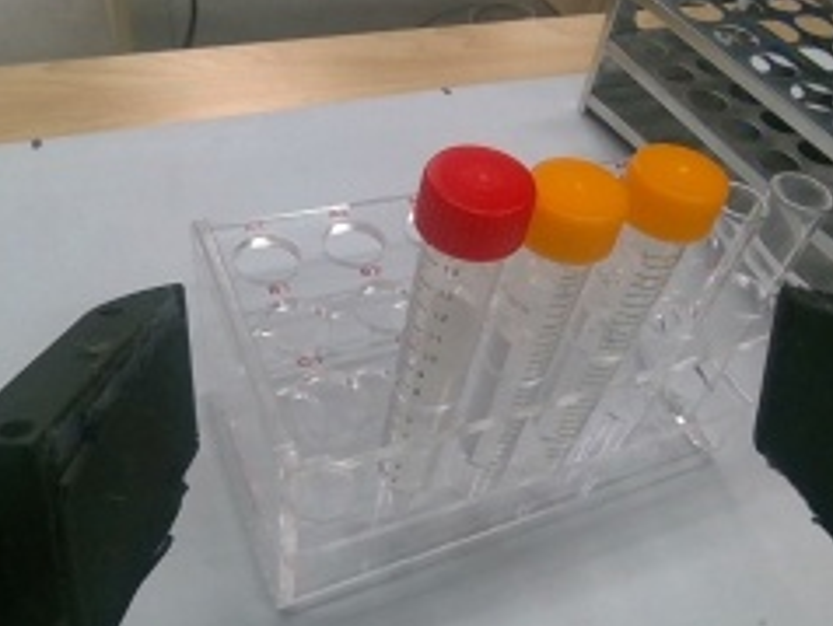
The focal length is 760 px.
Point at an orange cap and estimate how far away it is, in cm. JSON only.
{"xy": [673, 176], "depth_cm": 15.2}
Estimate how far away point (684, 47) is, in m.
0.338
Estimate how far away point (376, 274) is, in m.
0.197
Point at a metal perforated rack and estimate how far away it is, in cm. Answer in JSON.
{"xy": [810, 96], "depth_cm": 28.8}
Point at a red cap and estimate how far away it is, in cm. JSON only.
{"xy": [474, 204], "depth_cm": 12.9}
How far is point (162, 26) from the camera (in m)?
1.724
